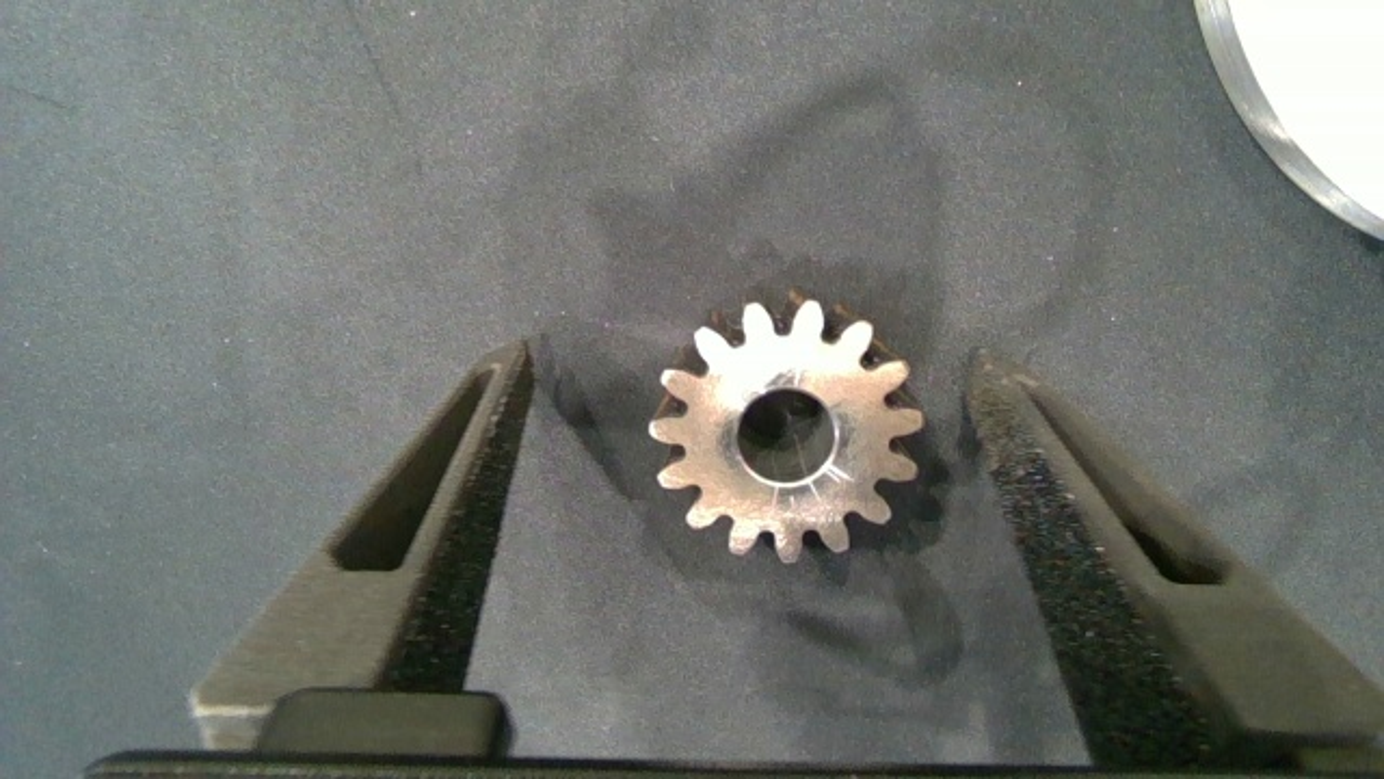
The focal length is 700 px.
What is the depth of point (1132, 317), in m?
0.13
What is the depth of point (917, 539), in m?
0.14
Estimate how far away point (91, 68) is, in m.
0.13
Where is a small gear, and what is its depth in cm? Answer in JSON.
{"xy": [790, 423], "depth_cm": 13.1}
